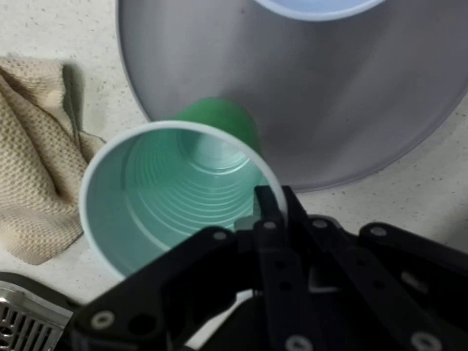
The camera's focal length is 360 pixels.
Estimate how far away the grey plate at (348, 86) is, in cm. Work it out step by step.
Physical size: about 25.3 cm
Edges: (135, 95), (463, 95)
Apparent size = 463 - 135 = 328 px
Distance = focal length * physical size / apparent size = 360 * 25.3 / 328 = 27.8 cm
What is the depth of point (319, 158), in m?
0.319
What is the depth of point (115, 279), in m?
0.444
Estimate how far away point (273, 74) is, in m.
0.286
